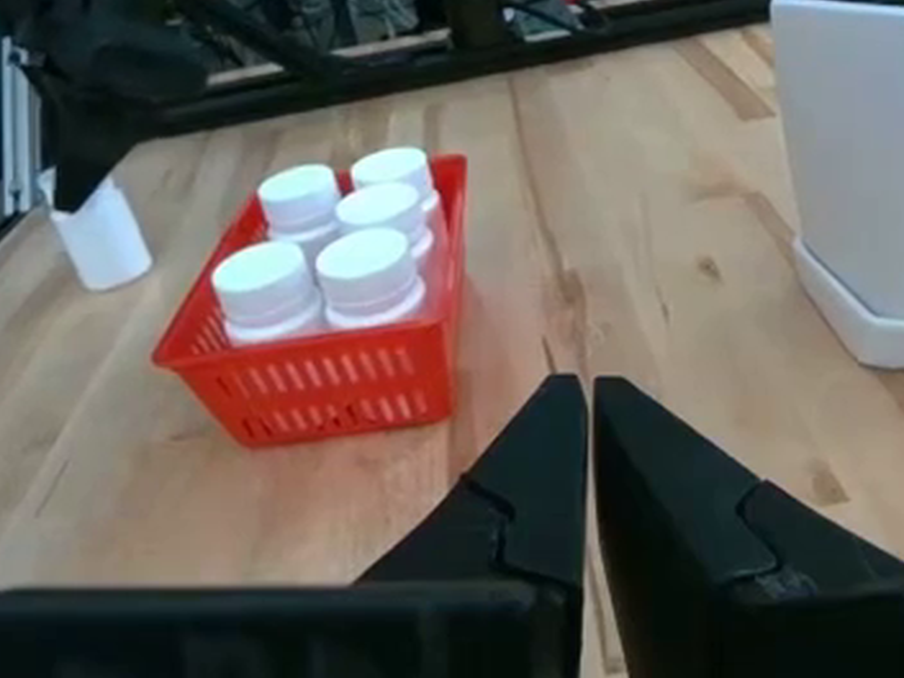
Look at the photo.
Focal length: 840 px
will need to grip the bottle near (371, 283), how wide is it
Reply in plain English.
A grasp on the bottle near (371, 283) requires a jaw opening of about 3.4 centimetres.
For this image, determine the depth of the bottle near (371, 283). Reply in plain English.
The distance from the camera to the bottle near (371, 283) is 30.2 centimetres.
